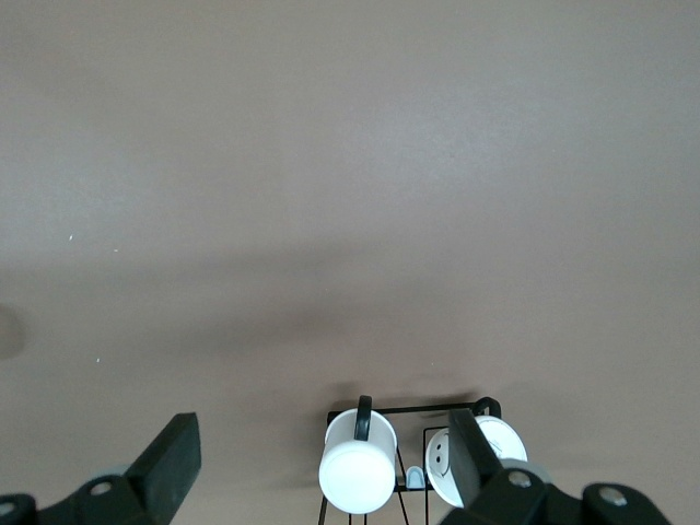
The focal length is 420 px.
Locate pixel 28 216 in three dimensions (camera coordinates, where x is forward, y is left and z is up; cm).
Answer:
(59.6, 46.1, 6.9)

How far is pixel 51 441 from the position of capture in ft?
2.15

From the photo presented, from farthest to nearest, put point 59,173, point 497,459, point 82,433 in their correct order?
1. point 82,433
2. point 59,173
3. point 497,459

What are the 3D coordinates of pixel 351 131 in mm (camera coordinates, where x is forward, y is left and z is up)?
(553, 1, 173)

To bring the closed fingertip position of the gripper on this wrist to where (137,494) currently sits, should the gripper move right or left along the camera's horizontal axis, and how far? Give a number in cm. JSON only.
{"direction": "left", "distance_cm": 4.5}

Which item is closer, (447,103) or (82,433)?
(447,103)

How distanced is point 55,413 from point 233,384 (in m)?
0.29

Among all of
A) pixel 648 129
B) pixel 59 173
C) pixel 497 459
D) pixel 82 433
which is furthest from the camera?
pixel 82 433

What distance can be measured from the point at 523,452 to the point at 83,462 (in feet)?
2.13

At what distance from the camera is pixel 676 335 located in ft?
1.89

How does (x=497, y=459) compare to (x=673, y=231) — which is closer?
(x=497, y=459)

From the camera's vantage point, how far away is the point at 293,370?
0.61 meters

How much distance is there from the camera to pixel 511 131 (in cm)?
54.2

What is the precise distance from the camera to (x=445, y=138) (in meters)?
0.55

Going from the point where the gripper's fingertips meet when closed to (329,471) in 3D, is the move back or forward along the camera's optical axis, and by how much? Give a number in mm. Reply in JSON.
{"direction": "forward", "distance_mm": 309}

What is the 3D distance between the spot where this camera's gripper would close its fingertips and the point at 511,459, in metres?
0.36

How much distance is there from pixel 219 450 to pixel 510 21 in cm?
71.9

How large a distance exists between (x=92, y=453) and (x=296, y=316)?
0.40 metres

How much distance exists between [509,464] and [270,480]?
368 mm

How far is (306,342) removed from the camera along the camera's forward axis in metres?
0.61

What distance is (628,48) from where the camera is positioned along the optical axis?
1.697 ft

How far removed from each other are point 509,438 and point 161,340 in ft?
1.60

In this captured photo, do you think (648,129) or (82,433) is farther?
(82,433)

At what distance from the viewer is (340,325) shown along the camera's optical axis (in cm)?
59.9

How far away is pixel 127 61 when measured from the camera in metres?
0.55

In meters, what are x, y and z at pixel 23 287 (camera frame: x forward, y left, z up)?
(0.615, 0.483, -0.034)

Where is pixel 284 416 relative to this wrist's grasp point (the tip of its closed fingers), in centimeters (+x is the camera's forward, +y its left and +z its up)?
(46.3, 9.0, -16.6)
